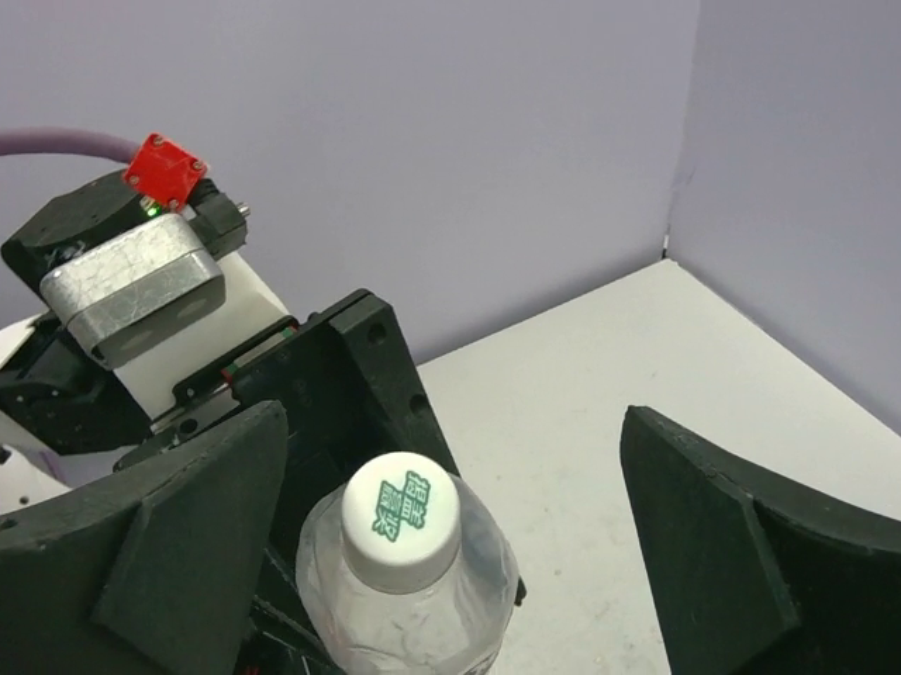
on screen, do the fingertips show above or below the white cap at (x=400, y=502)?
Above.
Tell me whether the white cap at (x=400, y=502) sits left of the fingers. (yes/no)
Yes.
